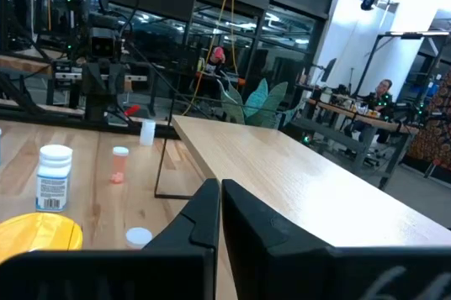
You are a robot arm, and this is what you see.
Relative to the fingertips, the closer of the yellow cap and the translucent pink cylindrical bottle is the yellow cap.
